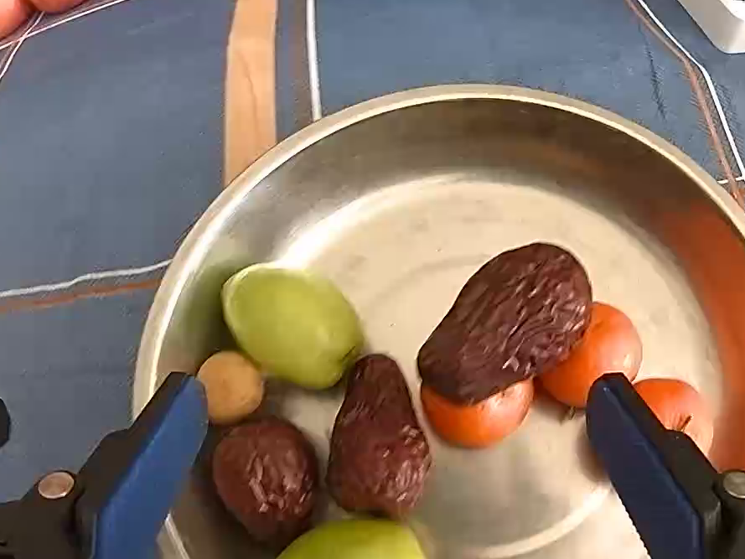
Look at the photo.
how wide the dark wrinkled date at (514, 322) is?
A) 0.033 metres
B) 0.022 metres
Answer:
A) 0.033 metres
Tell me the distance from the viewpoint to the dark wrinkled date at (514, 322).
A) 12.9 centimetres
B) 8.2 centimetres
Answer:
A) 12.9 centimetres
